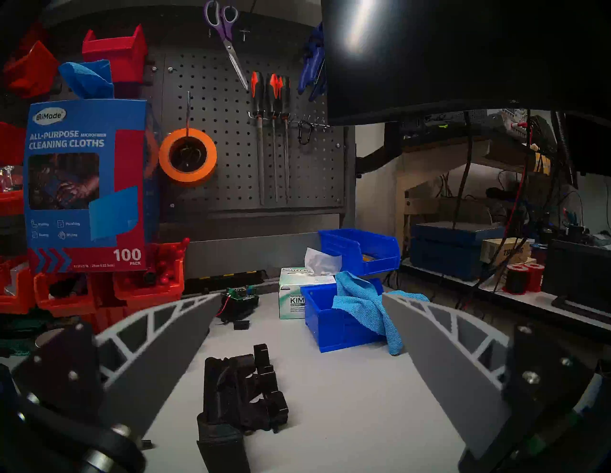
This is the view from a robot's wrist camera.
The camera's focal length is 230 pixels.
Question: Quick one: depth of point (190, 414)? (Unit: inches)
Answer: About 9.4 in

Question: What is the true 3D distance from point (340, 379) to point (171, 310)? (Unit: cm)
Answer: About 29.8 cm

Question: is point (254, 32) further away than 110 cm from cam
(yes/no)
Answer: No

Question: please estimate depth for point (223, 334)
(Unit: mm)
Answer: About 413 mm

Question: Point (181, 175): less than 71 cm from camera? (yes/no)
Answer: Yes

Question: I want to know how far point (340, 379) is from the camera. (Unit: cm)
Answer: About 30.1 cm

